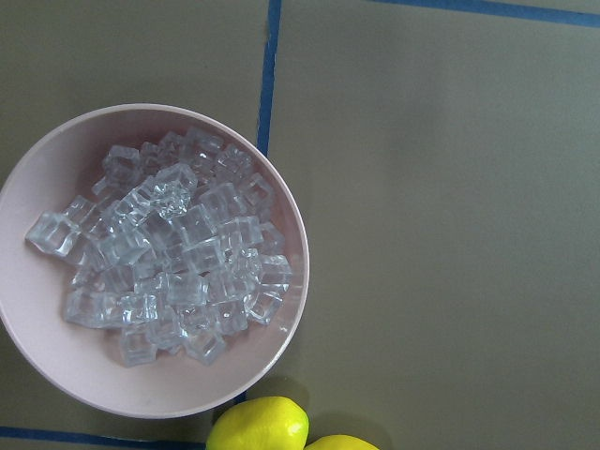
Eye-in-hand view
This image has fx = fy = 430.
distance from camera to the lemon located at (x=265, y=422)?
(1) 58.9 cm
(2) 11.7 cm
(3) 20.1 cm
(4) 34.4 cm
(4)
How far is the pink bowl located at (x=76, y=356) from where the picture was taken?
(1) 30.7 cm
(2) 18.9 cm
(1)
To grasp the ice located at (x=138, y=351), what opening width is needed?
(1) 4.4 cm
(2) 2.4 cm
(2)
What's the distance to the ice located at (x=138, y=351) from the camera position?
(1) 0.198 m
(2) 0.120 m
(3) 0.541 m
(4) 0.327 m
(4)
